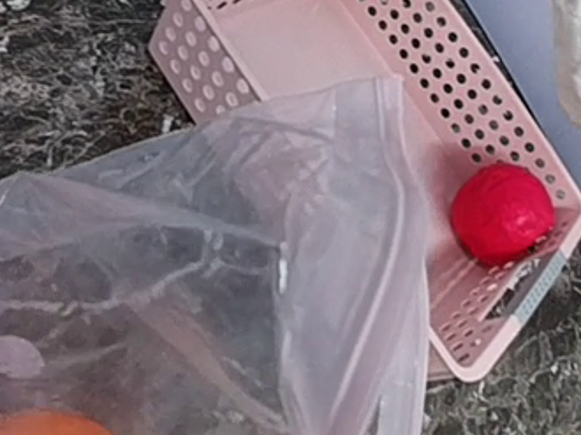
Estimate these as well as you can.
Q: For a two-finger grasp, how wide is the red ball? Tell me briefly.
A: The true width of the red ball is 7.3 centimetres.
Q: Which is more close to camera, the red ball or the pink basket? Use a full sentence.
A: The nearer to the camera, of the red ball and the pink basket, is the red ball.
